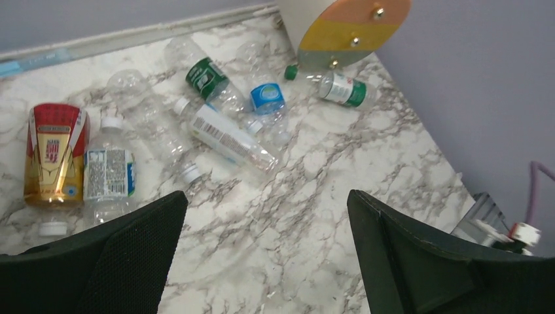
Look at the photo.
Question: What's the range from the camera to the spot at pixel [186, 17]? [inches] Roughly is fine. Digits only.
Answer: 24

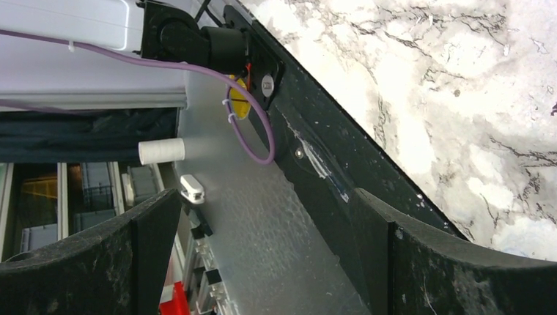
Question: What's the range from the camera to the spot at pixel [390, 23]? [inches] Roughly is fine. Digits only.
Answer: 10

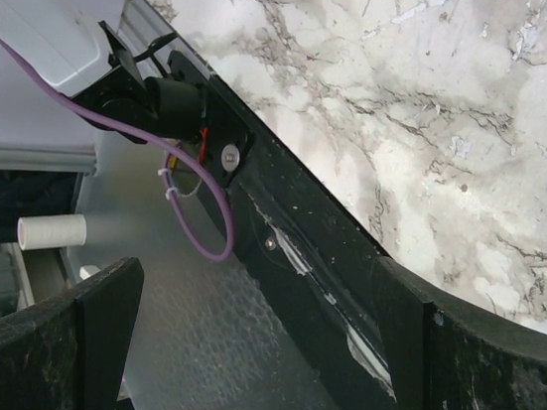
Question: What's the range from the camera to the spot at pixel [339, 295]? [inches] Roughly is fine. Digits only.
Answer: 14

